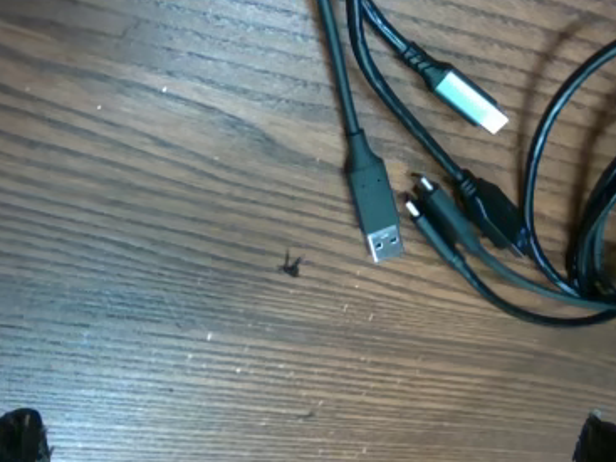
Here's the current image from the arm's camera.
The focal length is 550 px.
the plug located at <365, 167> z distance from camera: 19.1 centimetres
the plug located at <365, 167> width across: 1.5 centimetres
